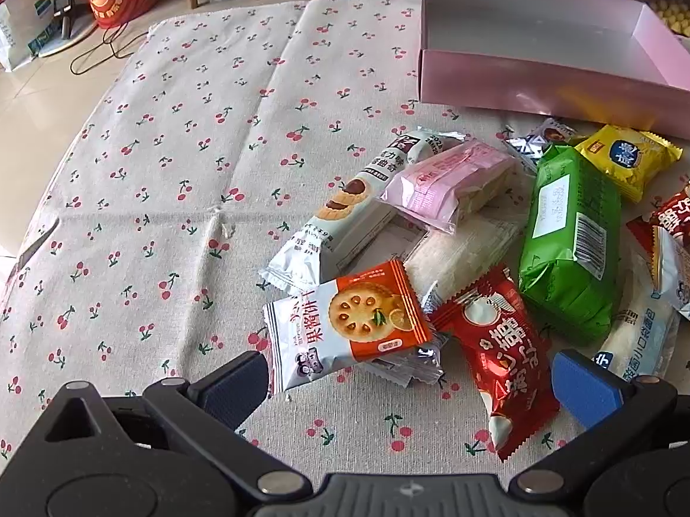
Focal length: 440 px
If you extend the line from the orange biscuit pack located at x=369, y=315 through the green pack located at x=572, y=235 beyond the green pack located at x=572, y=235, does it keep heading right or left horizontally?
Right
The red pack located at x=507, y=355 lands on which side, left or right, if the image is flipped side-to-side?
Left
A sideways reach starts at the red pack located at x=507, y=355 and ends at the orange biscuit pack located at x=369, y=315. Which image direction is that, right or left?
Left
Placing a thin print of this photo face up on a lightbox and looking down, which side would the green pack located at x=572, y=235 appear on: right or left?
Right
